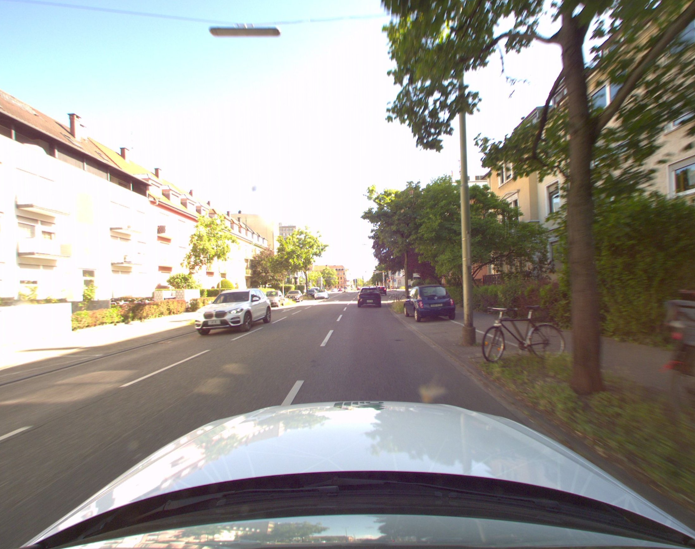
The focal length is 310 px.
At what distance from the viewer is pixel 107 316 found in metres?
14.9

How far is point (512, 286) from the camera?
1200cm

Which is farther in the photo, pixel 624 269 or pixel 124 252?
pixel 124 252

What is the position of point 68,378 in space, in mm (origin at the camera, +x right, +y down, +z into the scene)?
(-5457, 2014, 6060)

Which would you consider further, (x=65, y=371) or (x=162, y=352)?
(x=162, y=352)

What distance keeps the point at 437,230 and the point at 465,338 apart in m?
9.98

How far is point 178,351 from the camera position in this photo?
8.23 meters

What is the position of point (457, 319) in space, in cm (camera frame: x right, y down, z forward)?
(467, 186, 1279)

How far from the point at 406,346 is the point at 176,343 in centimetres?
727

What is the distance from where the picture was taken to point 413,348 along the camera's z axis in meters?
7.40

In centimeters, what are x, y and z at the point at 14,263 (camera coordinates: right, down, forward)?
(-1894, -60, 1790)

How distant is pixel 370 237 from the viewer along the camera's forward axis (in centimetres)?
2136

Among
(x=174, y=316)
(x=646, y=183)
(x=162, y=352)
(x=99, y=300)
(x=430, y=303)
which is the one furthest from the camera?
(x=174, y=316)

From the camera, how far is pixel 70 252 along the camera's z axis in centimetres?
2041

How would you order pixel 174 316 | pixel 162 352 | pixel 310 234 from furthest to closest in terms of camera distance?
pixel 310 234 > pixel 174 316 > pixel 162 352

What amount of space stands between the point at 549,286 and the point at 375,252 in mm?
44069

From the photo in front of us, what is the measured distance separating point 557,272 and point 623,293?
183cm

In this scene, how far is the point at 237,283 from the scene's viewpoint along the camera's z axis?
1957 inches

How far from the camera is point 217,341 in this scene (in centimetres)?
964

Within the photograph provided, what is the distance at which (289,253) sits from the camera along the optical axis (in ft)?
106

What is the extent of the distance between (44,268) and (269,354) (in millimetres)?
21549

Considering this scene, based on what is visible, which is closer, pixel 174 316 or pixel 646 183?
pixel 646 183

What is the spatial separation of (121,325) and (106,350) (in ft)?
24.7
